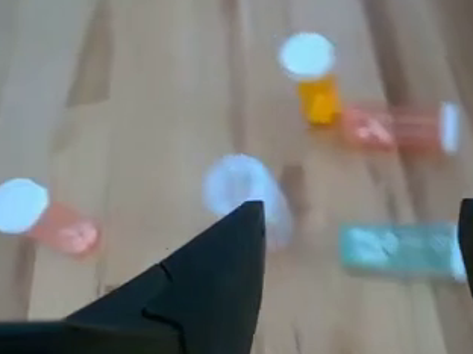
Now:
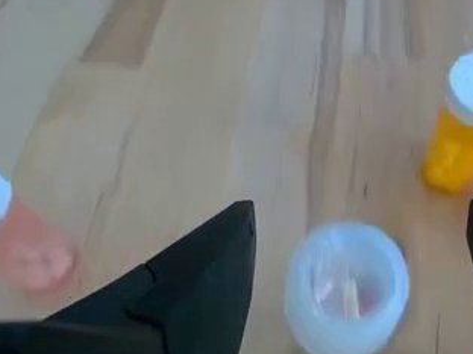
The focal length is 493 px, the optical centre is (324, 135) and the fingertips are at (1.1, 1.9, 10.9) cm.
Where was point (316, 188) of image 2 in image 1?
[239, 146]
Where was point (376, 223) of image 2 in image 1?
[282, 158]
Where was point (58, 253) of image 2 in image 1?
[87, 229]
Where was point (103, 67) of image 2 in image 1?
[84, 106]
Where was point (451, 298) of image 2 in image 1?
[334, 192]
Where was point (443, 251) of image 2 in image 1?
[326, 165]
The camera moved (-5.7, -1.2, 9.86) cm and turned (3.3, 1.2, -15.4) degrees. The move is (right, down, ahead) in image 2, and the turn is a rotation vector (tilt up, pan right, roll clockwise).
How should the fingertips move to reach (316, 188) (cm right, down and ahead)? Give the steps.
Match in image 1: (239, 146)
Lens distortion: small
Without the rotation = (239, 146) rotated by (-3.3, -1.2, 15.4) degrees = (225, 150)
Shift in x = 225 − 316 = -91 px
Pixels from centre = 225 − 324 = -99 px
Depth = (focal length × move right − pixels from centre × move ahead) ÷ shift = (493 × (-5.7) − (-99) × 9.86) ÷ (-91) = (-2810.1 − (-976.14)) ÷ (-91) = -1833.96 ÷ (-91) = 20.2 cm
Right of the camera = (x − centre x) × depth ÷ focal length = (316 − 324) × 20.2 ÷ 493 = -0.3 cm
Down from the camera = (y − centre y) × depth ÷ focal length = (188 − 135) × 20.2 ÷ 493 = 2.2 cm
From the fingertips = (right, down, depth) − fingertips = (-0.3, 2.2, 20.2) − (1.1, 1.9, 10.9) = (-1.4, 0.3, 9.3) cm
Between the fingers? no
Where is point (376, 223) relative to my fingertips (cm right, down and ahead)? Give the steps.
Match in image 1: (282, 158)
Lens distortion: small
Without the rotation = (282, 158) rotated by (-3.3, -1.2, 15.4) degrees = (263, 173)
Shift in x = 263 − 376 = -113 px
Pixels from centre = 263 − 324 = -61 px
Depth = (focal length × move right − pixels from centre × move ahead) ÷ shift = (493 × (-5.7) − (-61) × 9.86) ÷ (-113) = (-2810.1 − (-601.46)) ÷ (-113) = -2208.64 ÷ (-113) = 19.5 cm
Right of the camera = (x − centre x) × depth ÷ focal length = (376 − 324) × 19.5 ÷ 493 = 2.1 cm
Down from the camera = (y − centre y) × depth ÷ focal length = (223 − 135) × 19.5 ÷ 493 = 3.5 cm
From the fingertips = (right, down, depth) − fingertips = (2.1, 3.5, 19.5) − (1.1, 1.9, 10.9) = (1.0, 1.6, 8.6) cm
Between the fingers? no
